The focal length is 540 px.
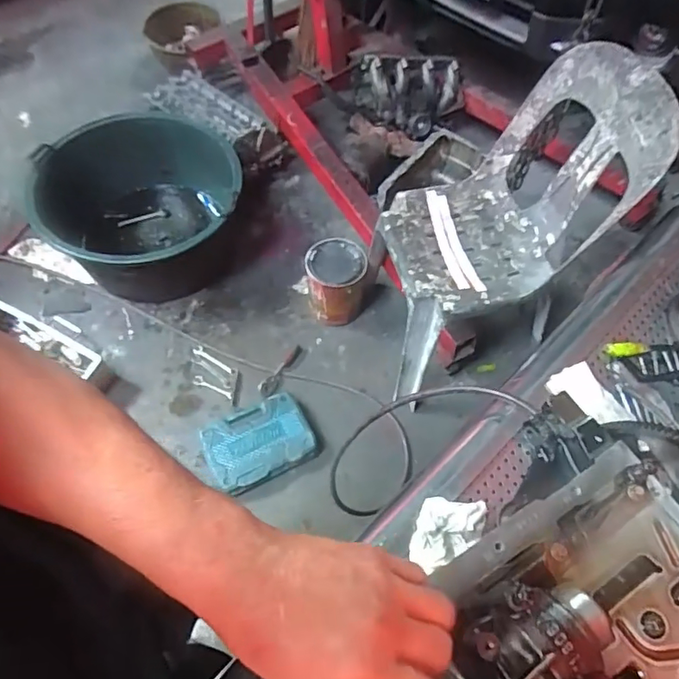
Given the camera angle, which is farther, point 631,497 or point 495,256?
point 495,256

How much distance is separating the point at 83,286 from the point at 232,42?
3.758ft

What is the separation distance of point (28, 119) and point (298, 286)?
1492 mm

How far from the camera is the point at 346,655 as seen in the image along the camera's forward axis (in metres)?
0.24

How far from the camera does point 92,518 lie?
276 mm

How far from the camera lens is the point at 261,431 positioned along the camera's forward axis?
1.43m

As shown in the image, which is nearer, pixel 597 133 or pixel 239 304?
pixel 597 133

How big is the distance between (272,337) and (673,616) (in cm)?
138.4

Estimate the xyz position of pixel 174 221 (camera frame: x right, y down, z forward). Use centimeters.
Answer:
(-55.7, -39.0, 188.2)

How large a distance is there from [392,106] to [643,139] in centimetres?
129.0

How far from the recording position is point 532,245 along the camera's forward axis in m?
1.29

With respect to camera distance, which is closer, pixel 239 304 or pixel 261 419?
pixel 261 419

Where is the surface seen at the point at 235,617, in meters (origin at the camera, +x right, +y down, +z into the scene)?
(-0.051, 0.137, 0.253)

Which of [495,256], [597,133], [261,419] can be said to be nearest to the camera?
[597,133]

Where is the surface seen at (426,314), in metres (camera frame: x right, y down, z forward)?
(0.200, -0.051, 1.229)

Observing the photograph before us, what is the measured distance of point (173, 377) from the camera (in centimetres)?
157.1

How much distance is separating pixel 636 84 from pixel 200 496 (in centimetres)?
109.4

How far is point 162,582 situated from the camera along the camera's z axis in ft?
0.87

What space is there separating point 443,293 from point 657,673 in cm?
91.1

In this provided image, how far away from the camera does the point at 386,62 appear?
1945mm

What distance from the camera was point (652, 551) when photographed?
1.328 ft

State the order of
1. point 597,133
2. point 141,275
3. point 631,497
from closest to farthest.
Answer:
1. point 631,497
2. point 597,133
3. point 141,275

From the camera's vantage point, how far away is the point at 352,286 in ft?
4.91
